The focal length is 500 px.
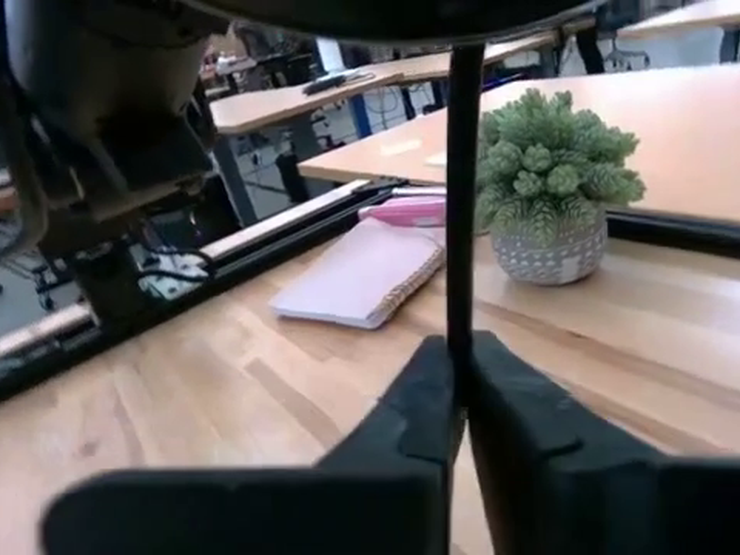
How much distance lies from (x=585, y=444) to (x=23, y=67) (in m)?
0.206

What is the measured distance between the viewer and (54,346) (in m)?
0.513

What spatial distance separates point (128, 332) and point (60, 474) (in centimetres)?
18.5

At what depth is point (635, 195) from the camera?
352 millimetres

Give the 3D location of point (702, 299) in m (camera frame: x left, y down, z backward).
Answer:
(-0.234, 0.016, -0.336)

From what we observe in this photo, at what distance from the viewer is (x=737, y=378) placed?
267 mm

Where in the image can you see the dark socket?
[378, 16]

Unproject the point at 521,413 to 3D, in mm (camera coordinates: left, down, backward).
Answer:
(-21, 19, -68)

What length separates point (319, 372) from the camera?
15.11 inches

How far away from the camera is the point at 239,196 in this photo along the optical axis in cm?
295.0

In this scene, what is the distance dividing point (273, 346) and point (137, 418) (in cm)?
11.4

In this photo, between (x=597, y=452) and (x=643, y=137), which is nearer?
(x=597, y=452)

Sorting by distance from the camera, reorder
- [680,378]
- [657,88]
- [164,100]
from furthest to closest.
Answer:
1. [657,88]
2. [680,378]
3. [164,100]

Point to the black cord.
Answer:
[460,333]

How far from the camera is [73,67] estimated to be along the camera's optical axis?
0.558 ft

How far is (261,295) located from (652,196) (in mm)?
426

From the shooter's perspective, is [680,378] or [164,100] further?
[680,378]

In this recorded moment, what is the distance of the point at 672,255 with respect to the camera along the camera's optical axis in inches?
15.59

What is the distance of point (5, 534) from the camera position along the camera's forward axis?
32.5 centimetres
